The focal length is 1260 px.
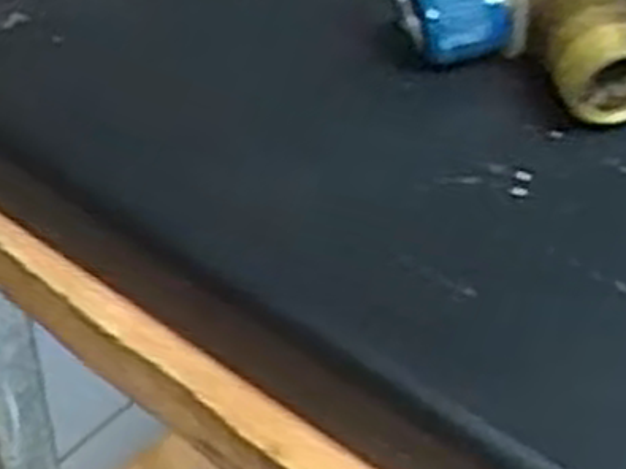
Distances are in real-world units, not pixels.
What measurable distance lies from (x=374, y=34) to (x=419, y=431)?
8.0cm

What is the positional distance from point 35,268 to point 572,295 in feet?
0.31

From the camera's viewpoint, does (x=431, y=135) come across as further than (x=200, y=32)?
No

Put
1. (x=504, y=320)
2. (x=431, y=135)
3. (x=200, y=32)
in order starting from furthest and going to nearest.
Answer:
(x=200, y=32), (x=431, y=135), (x=504, y=320)

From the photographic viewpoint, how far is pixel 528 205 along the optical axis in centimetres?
20.6

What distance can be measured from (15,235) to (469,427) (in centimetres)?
9.7

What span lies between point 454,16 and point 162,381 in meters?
0.08

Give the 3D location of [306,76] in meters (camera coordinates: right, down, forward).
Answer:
(-0.001, -0.028, 0.226)

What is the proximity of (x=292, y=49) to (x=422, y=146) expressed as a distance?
0.03 metres

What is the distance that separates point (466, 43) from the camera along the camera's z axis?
220 mm

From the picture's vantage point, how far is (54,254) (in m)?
0.23

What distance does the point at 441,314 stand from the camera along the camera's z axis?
0.19 meters

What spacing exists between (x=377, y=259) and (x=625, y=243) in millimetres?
37

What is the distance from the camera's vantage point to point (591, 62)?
0.672ft

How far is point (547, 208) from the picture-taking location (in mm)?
205

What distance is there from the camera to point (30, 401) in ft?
1.64

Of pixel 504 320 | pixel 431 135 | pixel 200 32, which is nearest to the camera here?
pixel 504 320

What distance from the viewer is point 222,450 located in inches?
8.27

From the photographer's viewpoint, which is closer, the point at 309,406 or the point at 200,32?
the point at 309,406

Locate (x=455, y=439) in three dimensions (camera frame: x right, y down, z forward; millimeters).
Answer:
(20, 29, 181)

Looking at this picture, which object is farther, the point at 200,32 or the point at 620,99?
the point at 200,32

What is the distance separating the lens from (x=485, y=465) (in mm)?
178

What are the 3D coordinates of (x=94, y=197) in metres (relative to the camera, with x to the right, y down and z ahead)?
(-0.037, -0.006, 0.210)
